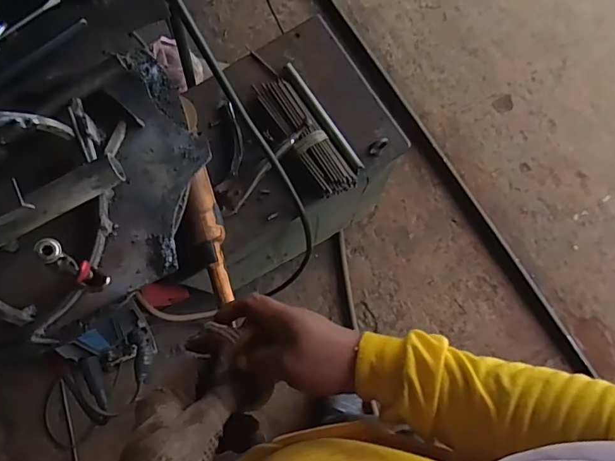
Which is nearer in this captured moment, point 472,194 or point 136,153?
point 136,153

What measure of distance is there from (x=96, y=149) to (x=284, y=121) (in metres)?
0.387

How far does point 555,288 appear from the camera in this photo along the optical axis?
4.245 feet

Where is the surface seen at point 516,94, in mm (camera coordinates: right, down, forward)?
(637, -418, 1473)

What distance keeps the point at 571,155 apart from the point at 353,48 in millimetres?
707

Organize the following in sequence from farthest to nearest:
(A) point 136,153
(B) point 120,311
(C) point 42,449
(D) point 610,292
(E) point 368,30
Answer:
(E) point 368,30
(D) point 610,292
(C) point 42,449
(B) point 120,311
(A) point 136,153

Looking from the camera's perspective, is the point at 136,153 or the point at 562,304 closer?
the point at 136,153

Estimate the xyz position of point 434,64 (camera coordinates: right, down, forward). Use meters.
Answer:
(0.387, -0.510, 1.451)

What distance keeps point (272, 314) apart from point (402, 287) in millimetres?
936

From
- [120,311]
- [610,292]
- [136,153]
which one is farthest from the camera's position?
[610,292]

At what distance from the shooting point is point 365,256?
1.294 metres

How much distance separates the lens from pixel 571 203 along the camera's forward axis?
1.348 metres

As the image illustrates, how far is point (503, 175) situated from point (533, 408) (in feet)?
3.785

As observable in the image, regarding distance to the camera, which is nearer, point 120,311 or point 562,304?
point 120,311

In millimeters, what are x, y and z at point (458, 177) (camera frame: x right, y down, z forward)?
(420, -149, 1329)

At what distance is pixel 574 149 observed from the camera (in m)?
1.401

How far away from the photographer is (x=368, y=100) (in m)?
0.851

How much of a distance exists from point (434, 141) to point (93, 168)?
3.588 ft

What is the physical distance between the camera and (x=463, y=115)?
1.401m

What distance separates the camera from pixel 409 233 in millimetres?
1307

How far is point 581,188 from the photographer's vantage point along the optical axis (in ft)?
4.475

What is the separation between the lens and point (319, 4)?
1.484m

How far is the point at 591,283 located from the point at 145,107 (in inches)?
49.40
